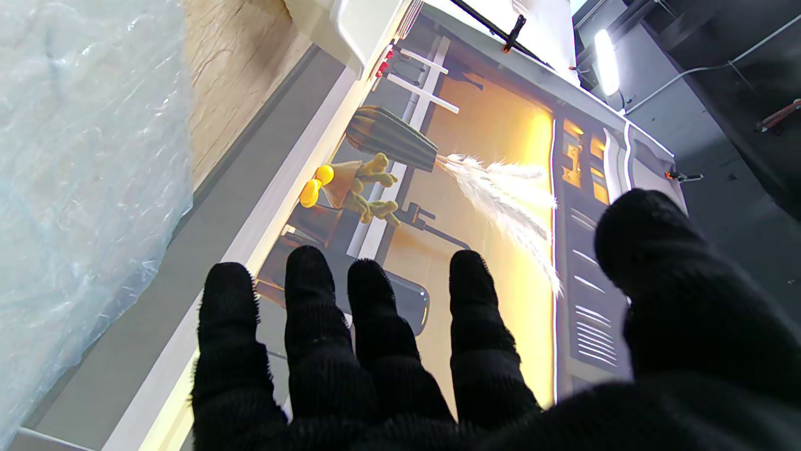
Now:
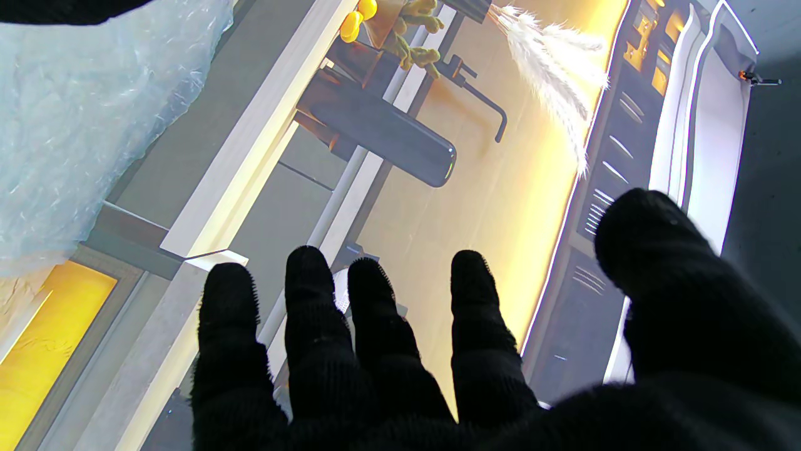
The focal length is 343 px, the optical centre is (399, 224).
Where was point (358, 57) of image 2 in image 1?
[319, 219]
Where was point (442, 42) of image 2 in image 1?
[397, 194]
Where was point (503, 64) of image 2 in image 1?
[457, 203]
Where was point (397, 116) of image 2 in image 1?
hidden
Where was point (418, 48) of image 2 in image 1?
[376, 202]
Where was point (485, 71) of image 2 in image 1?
[442, 212]
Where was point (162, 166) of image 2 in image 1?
[101, 370]
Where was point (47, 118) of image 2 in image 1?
out of view
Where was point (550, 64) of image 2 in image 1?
[500, 195]
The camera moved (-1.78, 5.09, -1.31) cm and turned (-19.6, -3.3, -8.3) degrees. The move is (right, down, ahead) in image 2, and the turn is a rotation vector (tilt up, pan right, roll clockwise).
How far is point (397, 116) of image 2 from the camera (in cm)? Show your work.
Same point in image 1: hidden, so can't triangulate
Depth ≈ 54.1 cm
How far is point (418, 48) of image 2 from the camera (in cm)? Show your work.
Same point in image 1: (376, 202)
Lens distortion: small
Corrected for the turn = (376, 202) rotated by (19.6, 3.3, 8.3) degrees = (408, 75)
Shift in y = 75 - 48 = 27 px
Pixels from centre = 75 - 224 = -149 px
Depth = (focal length * move down - pixels from centre * move ahead) / shift = (343 * 5.09 - (-149) * (-1.31)) / 27 = (1745.87 - 195.19) / 27 = 1550.68 / 27 = 57.4 cm
